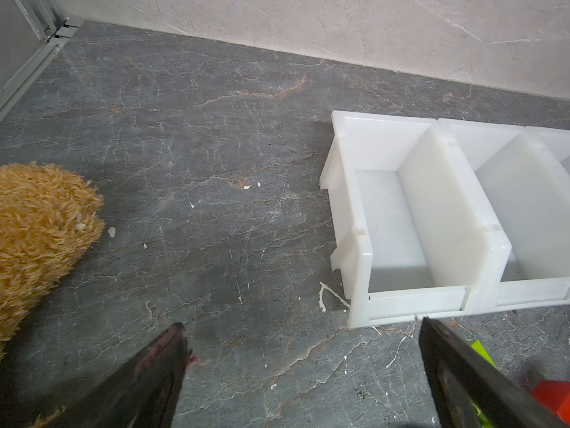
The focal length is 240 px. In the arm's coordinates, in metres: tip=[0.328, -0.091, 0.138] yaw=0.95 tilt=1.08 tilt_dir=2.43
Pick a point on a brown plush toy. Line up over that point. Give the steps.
Brown plush toy: pixel (32, 223)
Where the gripper would land: (280, 362)
Error right in the image: about -0.158 m
Error up in the image: about 0.059 m
Image right, in the arm's axes = (cos(yaw), sin(yaw)) = (cos(0.95), sin(0.95)) = (0.582, 0.813)
Image up, in the arm's axes = (-sin(yaw), cos(yaw)) = (-0.813, 0.582)
Move = error right * image right + error up * image up = -0.158 * (0.582, 0.813) + 0.059 * (-0.813, 0.582) = (-0.140, -0.094) m
Goal = tip + move = (0.328, -0.091) + (-0.140, -0.094) = (0.188, -0.185) m
Length of the move = sqrt((-0.140)^2 + (-0.094)^2) = 0.169 m
Already lined up (within 0.02 m)? 0.169 >= 0.02, so no
